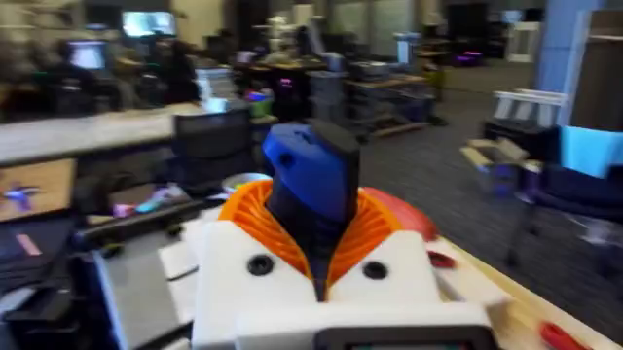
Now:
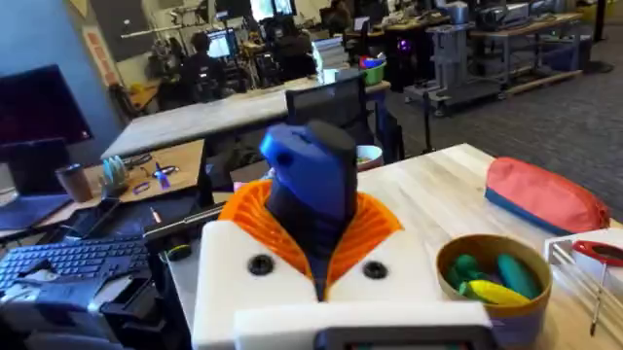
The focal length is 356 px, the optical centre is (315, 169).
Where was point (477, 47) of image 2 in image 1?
[348, 93]
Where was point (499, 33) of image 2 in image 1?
[366, 84]
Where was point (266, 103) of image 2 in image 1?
[147, 125]
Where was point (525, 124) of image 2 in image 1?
[386, 163]
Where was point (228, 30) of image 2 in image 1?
[100, 42]
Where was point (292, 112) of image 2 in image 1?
[178, 137]
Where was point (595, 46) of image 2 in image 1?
[437, 104]
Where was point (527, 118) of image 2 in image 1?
[387, 157]
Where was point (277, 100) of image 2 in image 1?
[160, 123]
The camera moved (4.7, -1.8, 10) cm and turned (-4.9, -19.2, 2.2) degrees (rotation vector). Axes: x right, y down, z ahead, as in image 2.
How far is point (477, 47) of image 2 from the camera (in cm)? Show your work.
Match in image 1: (348, 93)
Lens distortion: small
Without the rotation = (348, 93) rotated by (4.9, 19.2, -2.2) degrees = (476, 48)
Disparity in x = 476 - 477 = -1 px, too small to triangulate
Depth by eye: about 469.6 cm
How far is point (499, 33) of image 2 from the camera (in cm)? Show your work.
Match in image 1: (366, 84)
Lens distortion: small
Without the rotation = (366, 84) rotated by (4.9, 19.2, -2.2) degrees = (498, 34)
Disparity in x = 498 - 499 = -1 px, too small to triangulate
Depth by eye: about 397.4 cm
